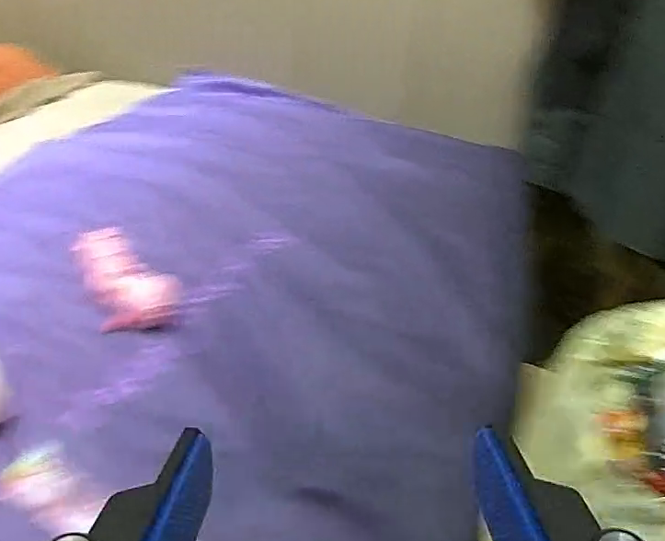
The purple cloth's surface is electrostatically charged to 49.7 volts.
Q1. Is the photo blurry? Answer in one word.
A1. Yes

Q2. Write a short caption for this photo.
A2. A blurry view of a gripper above a purple cloth with pink items lying on it.

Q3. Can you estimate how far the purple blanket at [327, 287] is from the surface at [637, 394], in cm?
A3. 25.0 cm

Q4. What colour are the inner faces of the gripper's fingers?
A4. The inner faces of the gripper's fingers are blue.

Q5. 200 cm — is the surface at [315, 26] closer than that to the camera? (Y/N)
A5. Y

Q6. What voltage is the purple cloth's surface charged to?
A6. The purple cloth's surface is charged to 49.7 volts.

